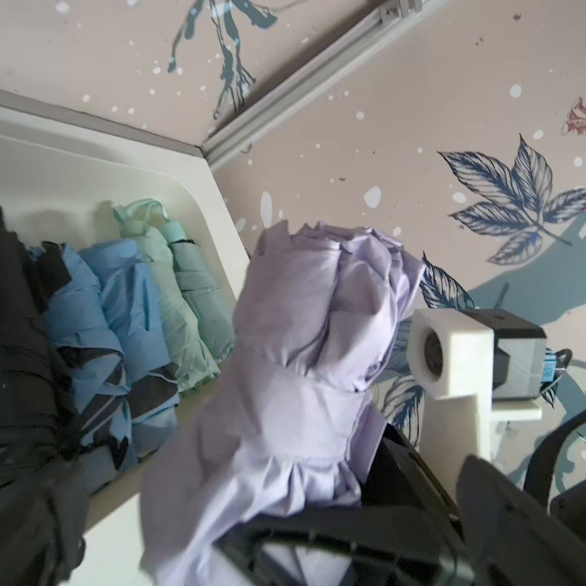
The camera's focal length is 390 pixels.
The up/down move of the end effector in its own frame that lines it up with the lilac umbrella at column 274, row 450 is 33 millimeters down.
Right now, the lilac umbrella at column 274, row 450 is 46 millimeters from the gripper tips.
